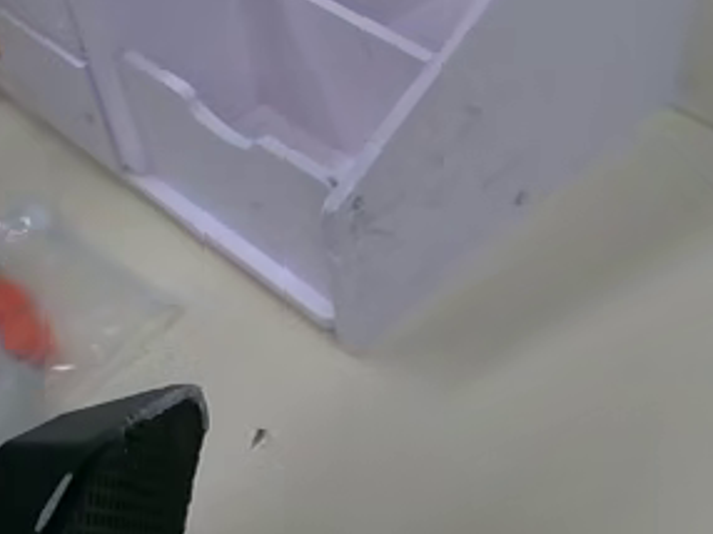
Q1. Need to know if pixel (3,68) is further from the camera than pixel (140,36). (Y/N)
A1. Y

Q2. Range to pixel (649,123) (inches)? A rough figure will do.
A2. 16 inches

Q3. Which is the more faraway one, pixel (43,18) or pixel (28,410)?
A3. Pixel (43,18)

